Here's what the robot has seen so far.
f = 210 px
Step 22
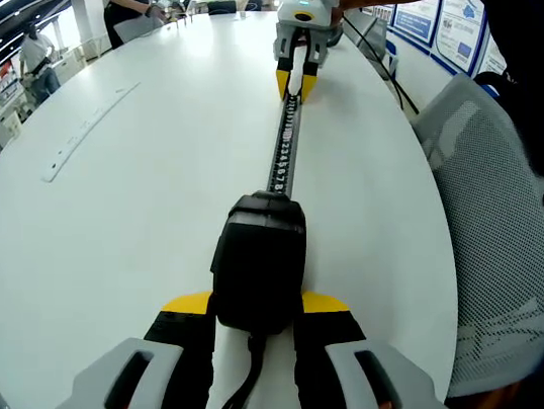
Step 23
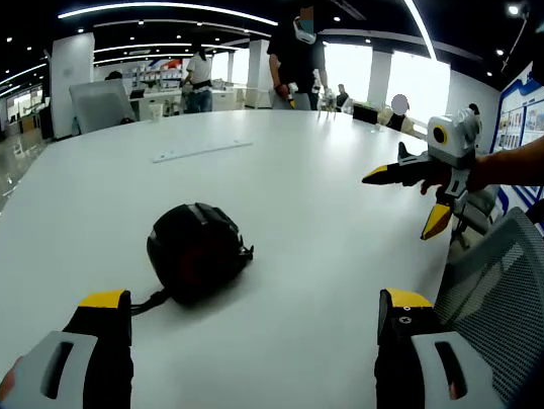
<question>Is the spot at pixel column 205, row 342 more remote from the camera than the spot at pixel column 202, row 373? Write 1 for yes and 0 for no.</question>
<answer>1</answer>
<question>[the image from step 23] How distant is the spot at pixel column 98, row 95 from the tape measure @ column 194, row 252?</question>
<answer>about 122.3 cm</answer>
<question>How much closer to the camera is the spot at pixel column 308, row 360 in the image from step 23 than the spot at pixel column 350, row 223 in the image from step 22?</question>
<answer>5.1 cm</answer>
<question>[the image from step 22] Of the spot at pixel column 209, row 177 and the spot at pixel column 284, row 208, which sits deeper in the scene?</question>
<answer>the spot at pixel column 209, row 177</answer>
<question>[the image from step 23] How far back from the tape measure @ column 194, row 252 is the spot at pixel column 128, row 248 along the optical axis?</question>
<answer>about 6.4 cm</answer>
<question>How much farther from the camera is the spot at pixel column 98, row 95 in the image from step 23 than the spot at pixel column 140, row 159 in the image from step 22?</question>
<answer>52.3 cm</answer>
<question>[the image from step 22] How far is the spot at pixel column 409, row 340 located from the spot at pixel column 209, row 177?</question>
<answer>about 26.1 cm</answer>
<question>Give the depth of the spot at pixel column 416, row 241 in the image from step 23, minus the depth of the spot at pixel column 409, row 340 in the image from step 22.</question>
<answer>16.6 cm</answer>
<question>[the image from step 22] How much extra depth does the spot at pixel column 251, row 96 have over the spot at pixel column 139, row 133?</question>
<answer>about 5.8 cm</answer>
